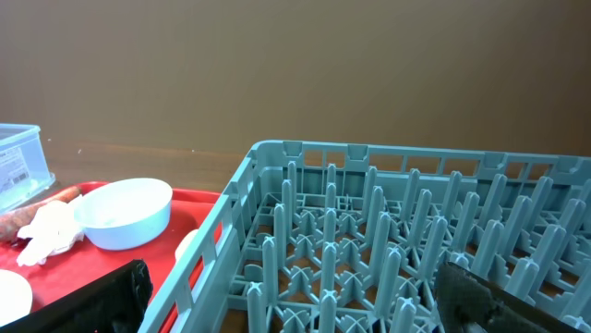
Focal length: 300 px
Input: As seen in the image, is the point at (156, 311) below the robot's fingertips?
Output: yep
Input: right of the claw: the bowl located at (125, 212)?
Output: nope
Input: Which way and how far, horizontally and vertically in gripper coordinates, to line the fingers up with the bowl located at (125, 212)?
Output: left by 9.5 in and down by 6.5 in
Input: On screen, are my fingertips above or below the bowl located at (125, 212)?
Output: below
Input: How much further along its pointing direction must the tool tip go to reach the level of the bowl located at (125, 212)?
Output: 11.2 in
